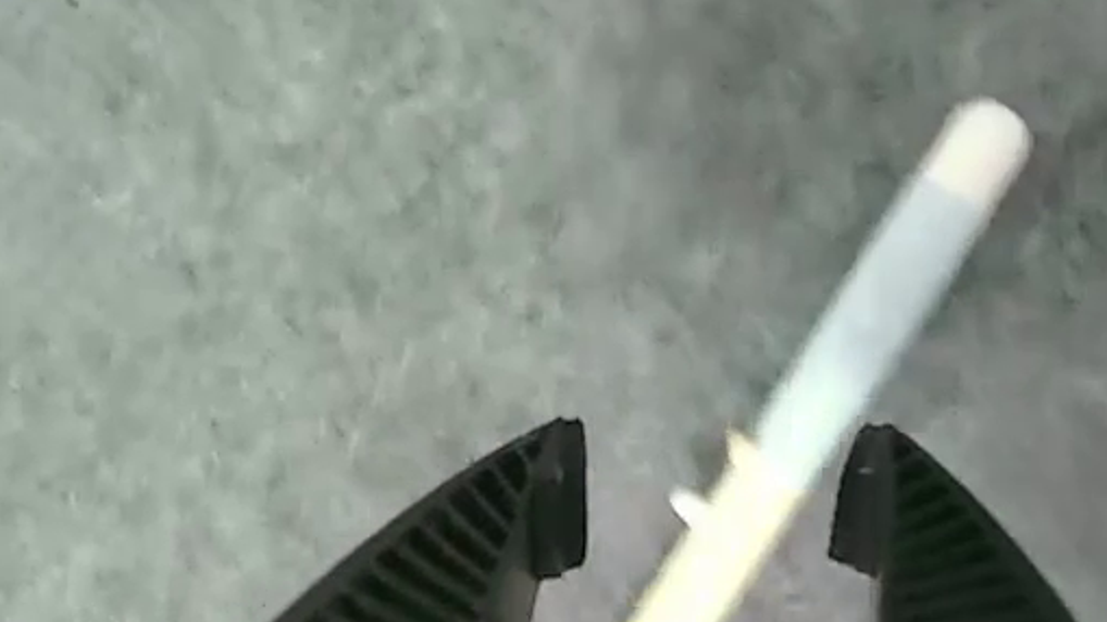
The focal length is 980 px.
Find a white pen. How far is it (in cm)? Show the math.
Pixel: (866, 318)
Edge pixels: (733, 441), (807, 490)
Apparent size = √((807 - 733)² + (490 - 441)²) = 89 px
True size ≈ 1.4 cm
Distance = focal length × true size / apparent size = 980 × 1.4 / 89 = 15.4 cm
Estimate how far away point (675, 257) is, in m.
0.165
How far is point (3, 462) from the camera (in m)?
0.202
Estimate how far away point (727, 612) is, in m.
0.162
